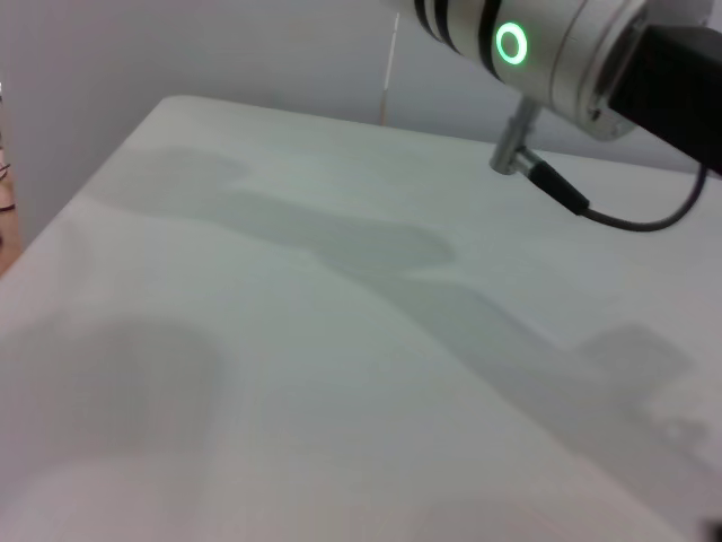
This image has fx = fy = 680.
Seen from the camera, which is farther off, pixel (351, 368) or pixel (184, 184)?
pixel (184, 184)
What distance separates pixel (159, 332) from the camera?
37.0 cm
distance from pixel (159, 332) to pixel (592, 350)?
26.0 cm
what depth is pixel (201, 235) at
46.5 cm
